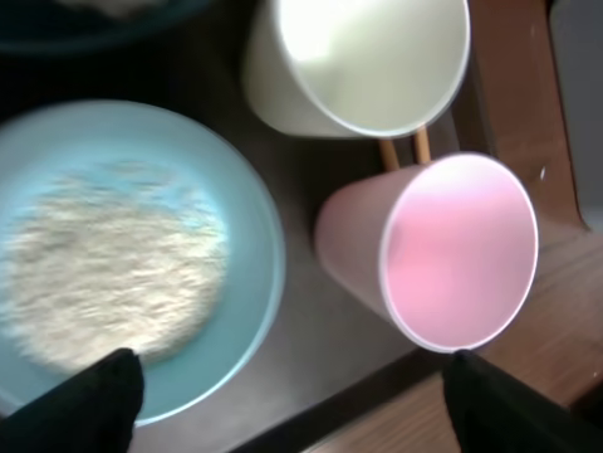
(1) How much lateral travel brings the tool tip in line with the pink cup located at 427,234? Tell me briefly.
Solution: 69 mm to the right, approximately.
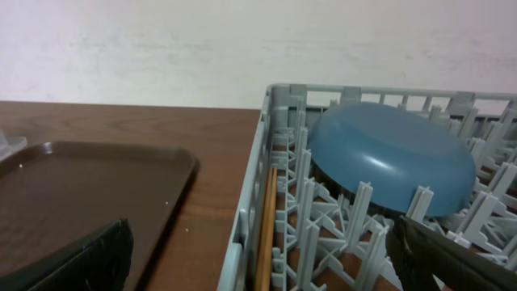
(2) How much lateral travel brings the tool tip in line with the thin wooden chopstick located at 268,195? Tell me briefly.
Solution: 14 mm to the right, approximately.
